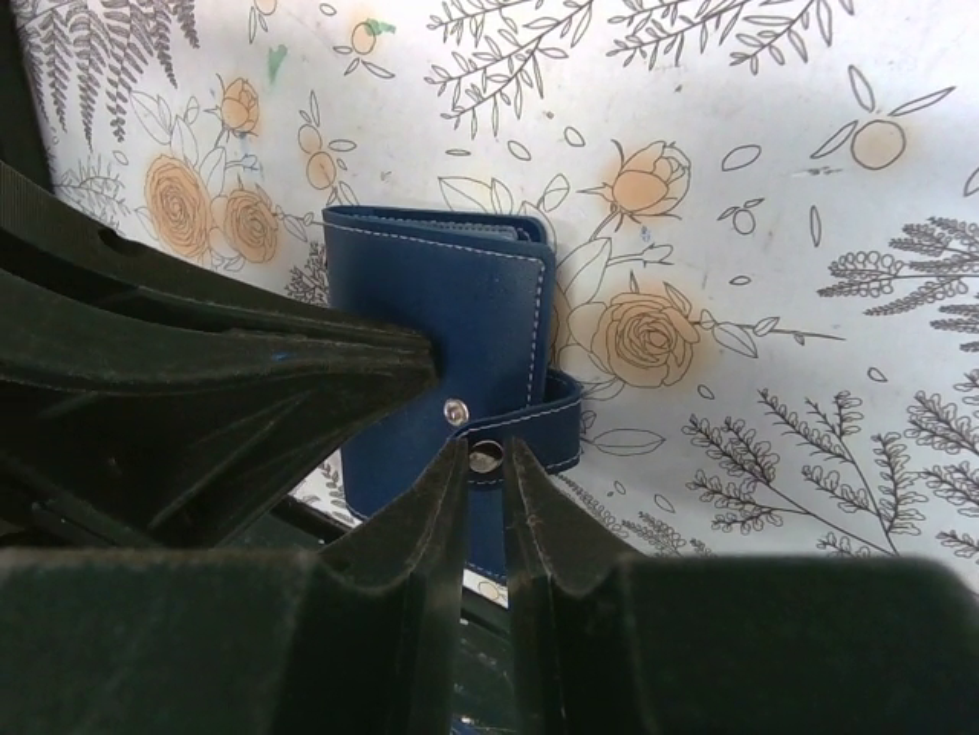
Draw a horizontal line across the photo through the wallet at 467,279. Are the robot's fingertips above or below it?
The robot's fingertips appear below the wallet at 467,279 in the photo.
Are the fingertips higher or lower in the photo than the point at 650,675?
In the photo, the fingertips appear higher than the point at 650,675.
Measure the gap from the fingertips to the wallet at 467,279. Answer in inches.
1.8 in in a straight line.
